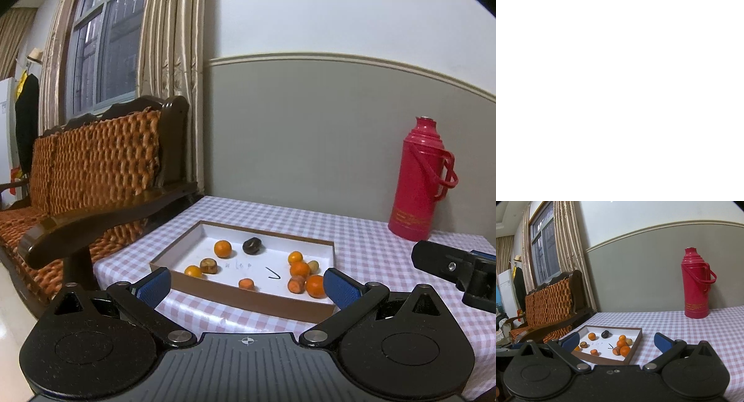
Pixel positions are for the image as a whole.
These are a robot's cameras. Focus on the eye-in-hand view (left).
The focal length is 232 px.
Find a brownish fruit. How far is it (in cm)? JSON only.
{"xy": [207, 266], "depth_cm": 42.9}
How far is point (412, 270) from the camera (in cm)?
43.2
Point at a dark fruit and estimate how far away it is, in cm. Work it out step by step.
Position in the image: (253, 246)
Endpoints: (244, 253), (259, 238)
Apparent size = √((259 - 244)² + (253 - 238)²) = 21 px
Actual size ≈ 4.5 cm
Depth = focal length × actual size / apparent size = 232 × 4.5 / 21 = 49.7 cm
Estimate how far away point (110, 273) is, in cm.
41.7
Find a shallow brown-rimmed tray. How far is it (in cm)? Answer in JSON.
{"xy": [248, 298], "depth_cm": 34.1}
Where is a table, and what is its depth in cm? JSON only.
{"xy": [388, 235], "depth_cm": 60.1}
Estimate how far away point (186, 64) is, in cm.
72.8
